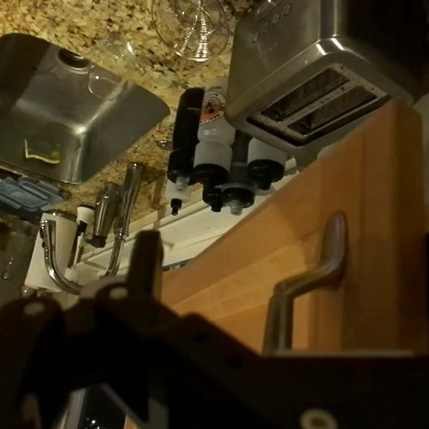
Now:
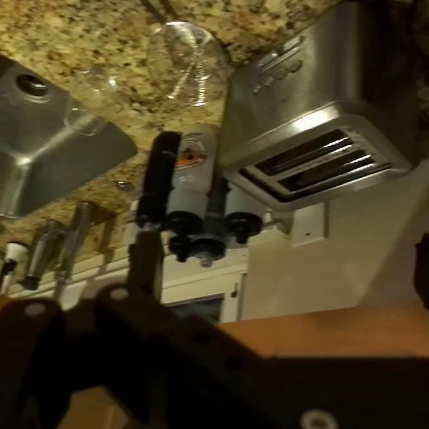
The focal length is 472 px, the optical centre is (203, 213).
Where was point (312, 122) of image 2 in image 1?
[303, 64]
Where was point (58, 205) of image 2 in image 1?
[112, 168]
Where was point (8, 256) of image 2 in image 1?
[79, 218]
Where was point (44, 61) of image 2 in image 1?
[67, 35]
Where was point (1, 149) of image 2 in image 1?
[59, 121]
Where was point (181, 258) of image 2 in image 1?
[216, 208]
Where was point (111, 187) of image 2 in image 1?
[154, 147]
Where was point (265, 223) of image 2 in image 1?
[288, 168]
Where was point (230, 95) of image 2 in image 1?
[236, 45]
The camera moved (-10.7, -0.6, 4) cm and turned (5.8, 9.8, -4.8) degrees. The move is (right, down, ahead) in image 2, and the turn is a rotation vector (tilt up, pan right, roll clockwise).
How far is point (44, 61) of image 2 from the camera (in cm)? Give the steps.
In image 1: (67, 35)
Lens distortion: small
Corrected for the turn = (67, 35) rotated by (-5.8, -9.8, 4.8) degrees = (-5, 64)
Disparity in x = -5 - 44 = -49 px
Pixels from centre = -5 - 203 = -208 px
Depth = (focal length * move right - pixels from centre * move ahead) / disparity = (472 * (-10.7) - (-208) * 4) / (-49) = (-5050.4 - (-832)) / (-49) = -4218.4 / (-49) = 86.1 cm
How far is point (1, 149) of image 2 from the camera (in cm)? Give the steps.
In image 1: (59, 121)
Lens distortion: small
Corrected for the turn = (59, 121) rotated by (-5.8, -9.8, 4.8) degrees = (-25, 149)
Disparity in x = -25 - 1 = -26 px
Pixels from centre = -25 - 203 = -228 px
Depth = (focal length * move right - pixels from centre * move ahead) / disparity = (472 * (-10.7) - (-228) * 4) / (-26) = (-5050.4 - (-912)) / (-26) = -4138.4 / (-26) = 159.2 cm
